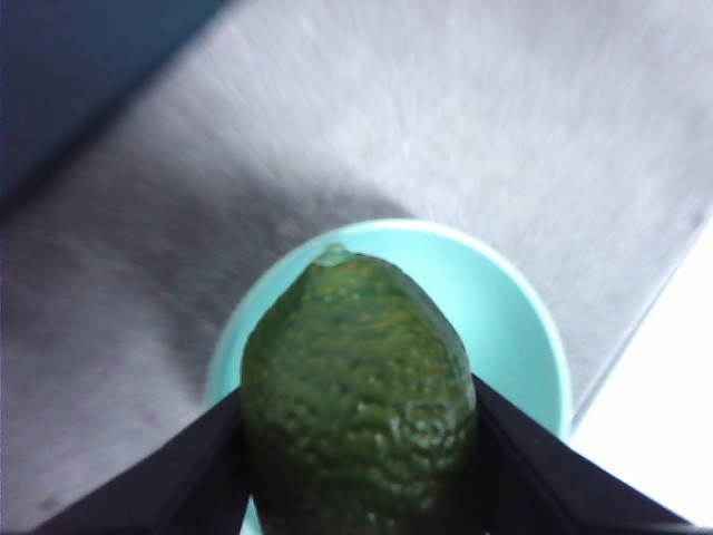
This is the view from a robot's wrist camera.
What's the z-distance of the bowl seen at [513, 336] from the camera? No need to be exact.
194 mm.
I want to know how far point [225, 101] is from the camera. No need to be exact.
219 mm.
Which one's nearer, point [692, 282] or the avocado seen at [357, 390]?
The avocado seen at [357, 390].
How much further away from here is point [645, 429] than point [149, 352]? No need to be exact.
51 mm.
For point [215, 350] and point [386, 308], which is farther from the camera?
Point [215, 350].
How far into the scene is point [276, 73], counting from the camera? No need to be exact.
226 mm.
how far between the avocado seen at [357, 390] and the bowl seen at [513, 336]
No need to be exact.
121 mm.
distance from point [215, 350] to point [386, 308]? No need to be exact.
124 mm.
